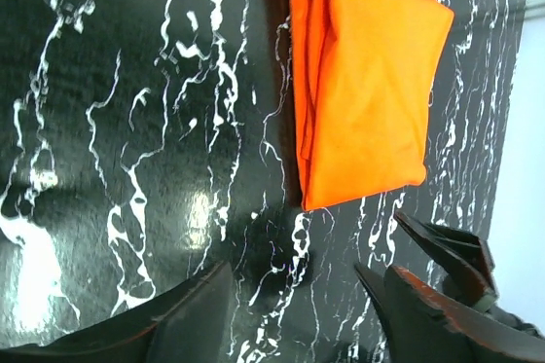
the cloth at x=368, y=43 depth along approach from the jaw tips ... 25.8 centimeters
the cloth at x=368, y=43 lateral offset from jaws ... Right: 5.0 centimeters
